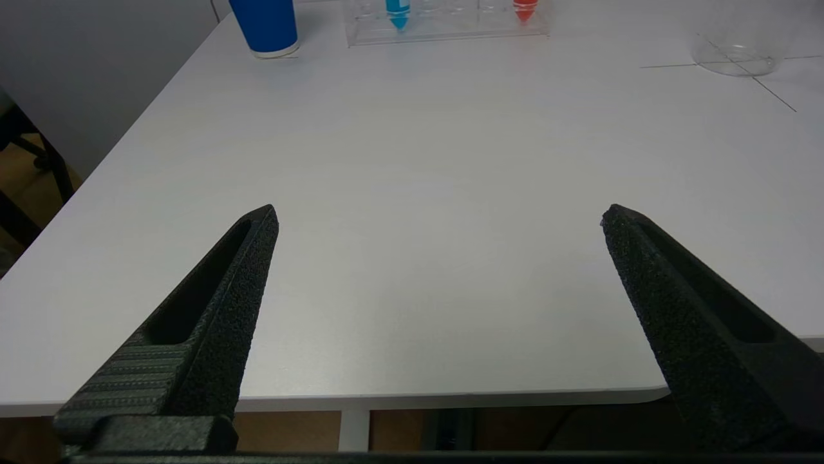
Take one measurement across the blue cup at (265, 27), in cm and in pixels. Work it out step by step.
Physical size: about 6.1 cm
Opposite edges: (241, 29), (295, 25)
Size in the image = sqrt((295 - 241)^2 + (29 - 25)^2) = 54 px
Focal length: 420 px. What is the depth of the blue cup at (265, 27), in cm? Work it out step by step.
Distance = focal length * physical size / size in the image = 420 * 6.1 / 54 = 47.4 cm
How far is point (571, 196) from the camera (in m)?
0.295
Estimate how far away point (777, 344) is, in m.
0.071
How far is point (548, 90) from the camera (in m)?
0.399
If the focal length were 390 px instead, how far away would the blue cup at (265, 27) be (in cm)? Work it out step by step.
Distance = focal length * physical size / size in the image = 390 * 6.1 / 54 = 44.1 cm
